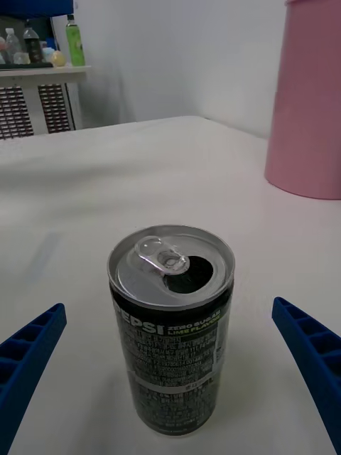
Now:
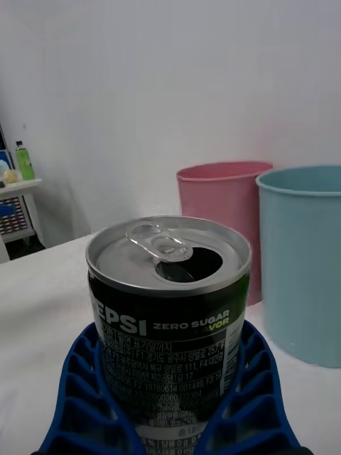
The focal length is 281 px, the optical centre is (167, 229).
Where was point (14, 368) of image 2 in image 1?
[57, 216]
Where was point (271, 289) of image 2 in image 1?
out of view
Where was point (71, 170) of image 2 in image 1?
[125, 55]
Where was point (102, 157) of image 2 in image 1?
[166, 32]
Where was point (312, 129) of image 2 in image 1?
out of view
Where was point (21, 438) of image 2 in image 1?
[65, 273]
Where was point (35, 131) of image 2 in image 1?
[88, 6]
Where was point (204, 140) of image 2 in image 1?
out of view
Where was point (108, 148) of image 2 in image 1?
[175, 18]
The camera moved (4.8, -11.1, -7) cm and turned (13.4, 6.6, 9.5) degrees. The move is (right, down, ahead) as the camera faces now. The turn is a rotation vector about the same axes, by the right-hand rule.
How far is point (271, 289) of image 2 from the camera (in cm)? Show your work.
In image 1: out of view, so can't triangulate
Depth: about 36.4 cm
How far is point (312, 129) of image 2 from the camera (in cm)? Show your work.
In image 1: out of view, so can't triangulate
Depth: about 42.1 cm
